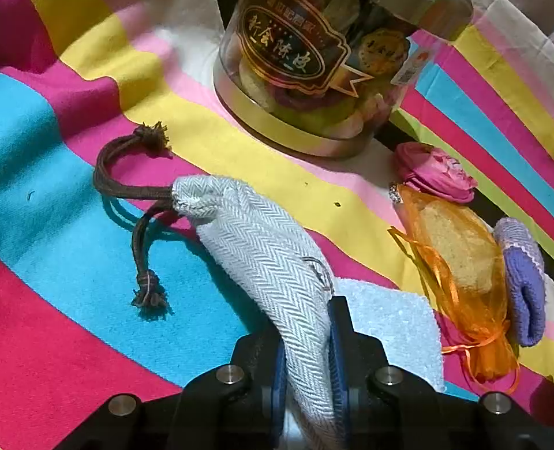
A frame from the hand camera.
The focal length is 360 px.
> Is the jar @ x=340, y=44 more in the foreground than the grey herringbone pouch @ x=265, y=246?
no
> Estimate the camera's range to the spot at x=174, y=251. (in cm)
16.2 cm
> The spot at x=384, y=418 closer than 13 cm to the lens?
yes
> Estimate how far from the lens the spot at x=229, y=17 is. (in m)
0.242 m
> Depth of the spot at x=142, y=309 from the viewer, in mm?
141 mm
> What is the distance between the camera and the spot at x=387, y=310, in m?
0.166 m
